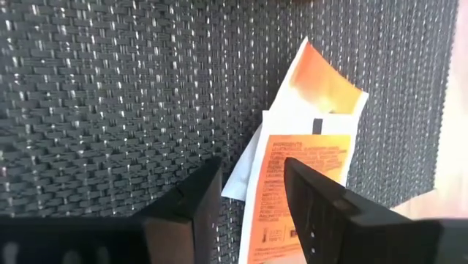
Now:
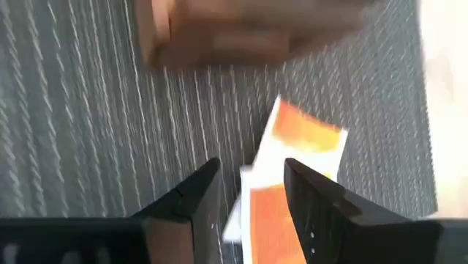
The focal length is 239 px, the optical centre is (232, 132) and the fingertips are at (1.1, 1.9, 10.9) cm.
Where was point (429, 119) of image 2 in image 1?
[446, 95]
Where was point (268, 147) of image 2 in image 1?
[285, 96]
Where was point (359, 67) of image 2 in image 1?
[391, 21]
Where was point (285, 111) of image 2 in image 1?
[309, 58]
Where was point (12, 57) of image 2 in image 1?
out of view
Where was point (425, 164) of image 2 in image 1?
[432, 142]
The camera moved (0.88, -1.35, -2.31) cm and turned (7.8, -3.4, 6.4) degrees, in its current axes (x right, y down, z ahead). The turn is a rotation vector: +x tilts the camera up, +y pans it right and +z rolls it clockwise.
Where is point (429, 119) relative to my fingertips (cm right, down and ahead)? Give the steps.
Same point in image 1: (446, 95)
Lens distortion: small
With the camera's turn undone = (446, 95) rotated by (-7.8, 3.4, -6.4) degrees = (465, 101)
Shift in x = 465 - 429 = 36 px
Pixels from centre = 465 - 232 = 233 px
Depth = (focal length * move right - pixels from centre * move ahead) / shift = (239 * 0.88 - 233 * (-2.31)) / 36 = (210.32 - (-538.23)) / 36 = 748.55 / 36 = 20.8 cm
Right of the camera ≈ 17.4 cm
Down from the camera ≈ -1.1 cm
Offset = (right, down, depth) - fingertips = (17.4, -1.1, 20.8) - (1.1, 1.9, 10.9) = (16.3, -3.0, 9.9) cm
Would closing now pinch that exact spot? no
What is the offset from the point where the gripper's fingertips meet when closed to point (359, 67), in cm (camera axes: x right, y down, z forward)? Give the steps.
Same point in image 1: (391, 21)
Lens distortion: small
With the camera's turn undone = (391, 21) rotated by (-7.8, 3.4, -6.4) degrees = (391, 38)
Shift in x = 391 - 359 = 32 px
Pixels from centre = 391 - 232 = 159 px
Depth = (focal length * move right - pixels from centre * move ahead) / shift = (239 * 0.88 - 159 * (-2.31)) / 32 = (210.32 - (-367.29)) / 32 = 577.61 / 32 = 18.1 cm
Right of the camera = (x - centre x) * depth / focal length = (359 - 232) * 18.1 / 239 = 9.6 cm
Down from the camera = (y - centre y) * depth / focal length = (67 - 132) * 18.1 / 239 = -4.9 cm
Offset = (right, down, depth) - fingertips = (9.6, -4.9, 18.1) - (1.1, 1.9, 10.9) = (8.5, -6.8, 7.2) cm
Would closing now pinch that exact spot? no
